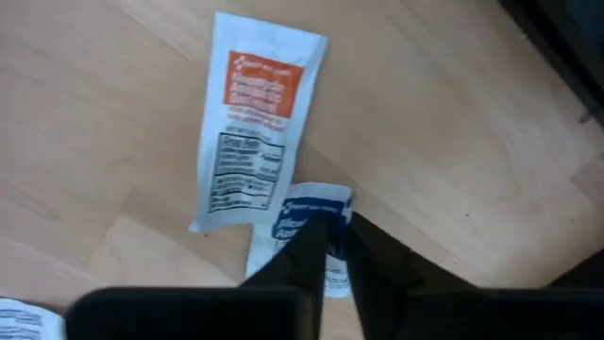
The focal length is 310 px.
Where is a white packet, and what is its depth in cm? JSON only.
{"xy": [267, 55], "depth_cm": 7.6}
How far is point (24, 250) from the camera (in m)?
0.104
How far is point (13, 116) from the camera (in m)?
0.082
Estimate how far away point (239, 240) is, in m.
0.105
